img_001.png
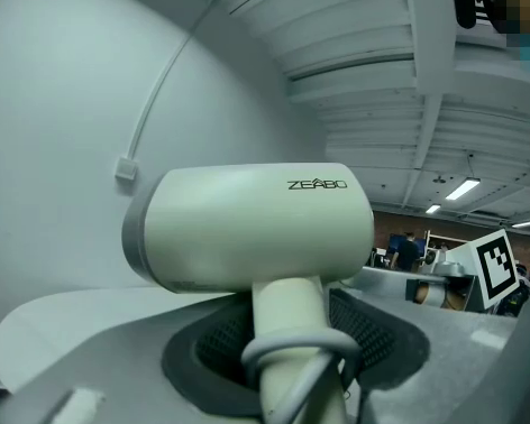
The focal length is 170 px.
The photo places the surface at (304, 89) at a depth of 1.31m.
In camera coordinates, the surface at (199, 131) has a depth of 0.92m.
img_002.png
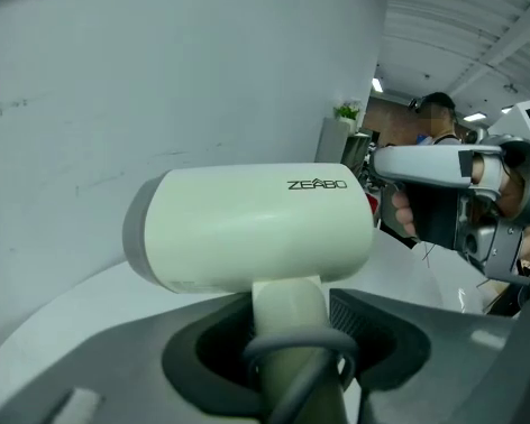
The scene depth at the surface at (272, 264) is 0.09m.
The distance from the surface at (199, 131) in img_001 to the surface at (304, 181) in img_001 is 1.03m.
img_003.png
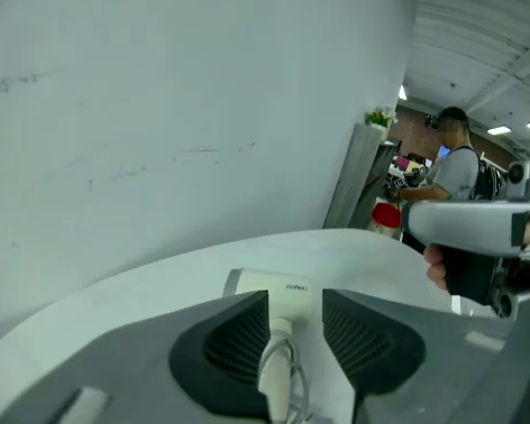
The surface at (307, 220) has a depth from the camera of 0.71m.
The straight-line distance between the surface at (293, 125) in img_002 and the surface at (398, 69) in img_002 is 3.66m.
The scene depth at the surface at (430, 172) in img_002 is 0.08m.
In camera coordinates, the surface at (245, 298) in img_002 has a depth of 0.10m.
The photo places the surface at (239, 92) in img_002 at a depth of 0.34m.
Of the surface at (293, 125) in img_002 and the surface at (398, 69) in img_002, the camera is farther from the surface at (398, 69) in img_002.
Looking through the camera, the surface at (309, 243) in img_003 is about 0.38m away.
